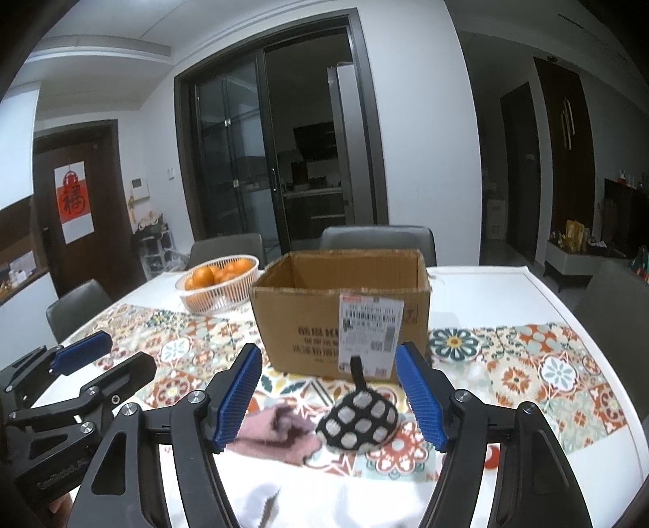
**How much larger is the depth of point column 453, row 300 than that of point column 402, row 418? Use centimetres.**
Approximately 23.2 cm

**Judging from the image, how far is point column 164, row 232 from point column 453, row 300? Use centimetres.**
Approximately 224.4 cm

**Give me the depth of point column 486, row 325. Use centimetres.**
Approximately 40.3 cm

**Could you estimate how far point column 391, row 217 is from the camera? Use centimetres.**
Approximately 142.7 cm

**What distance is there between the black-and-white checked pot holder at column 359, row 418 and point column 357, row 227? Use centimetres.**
Approximately 63.0 cm

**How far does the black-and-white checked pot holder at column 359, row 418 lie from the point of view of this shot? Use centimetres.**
Approximately 23.1 cm

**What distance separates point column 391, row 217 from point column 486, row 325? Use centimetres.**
Approximately 112.4 cm

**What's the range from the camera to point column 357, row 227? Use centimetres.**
Approximately 77.7 cm

